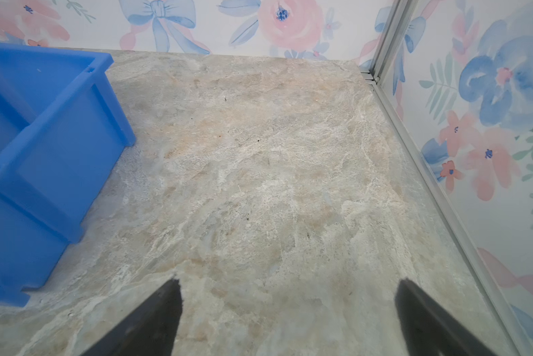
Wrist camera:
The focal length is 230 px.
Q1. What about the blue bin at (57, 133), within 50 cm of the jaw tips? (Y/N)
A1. Y.

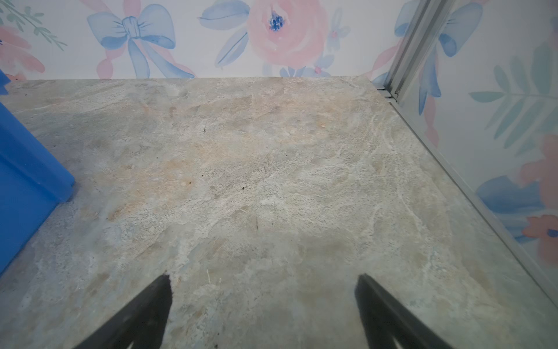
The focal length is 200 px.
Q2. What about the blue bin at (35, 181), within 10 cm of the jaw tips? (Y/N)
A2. N.

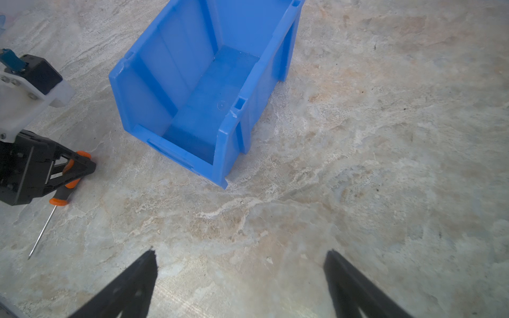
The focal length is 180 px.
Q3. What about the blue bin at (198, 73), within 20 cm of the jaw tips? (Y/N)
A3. N.

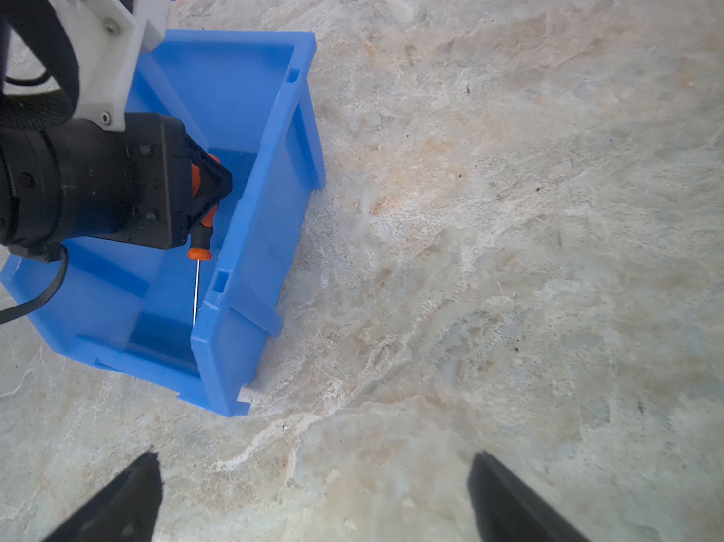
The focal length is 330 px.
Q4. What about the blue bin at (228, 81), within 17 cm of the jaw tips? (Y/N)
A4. N.

